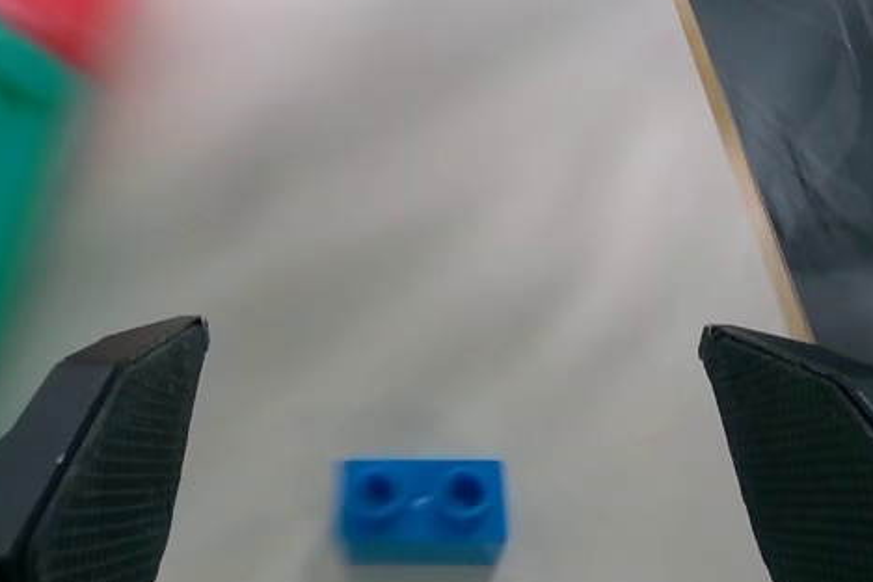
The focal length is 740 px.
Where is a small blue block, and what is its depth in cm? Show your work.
Position in the image: (410, 510)
Edge pixels: (339, 512), (505, 512)
Size in the image = 505 − 339 = 166 px
True size ≈ 3.3 cm
Distance = focal length × true size / size in the image = 740 × 3.3 / 166 = 14.7 cm
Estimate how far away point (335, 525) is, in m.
0.161
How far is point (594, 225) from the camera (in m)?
0.208
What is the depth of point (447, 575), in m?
0.155
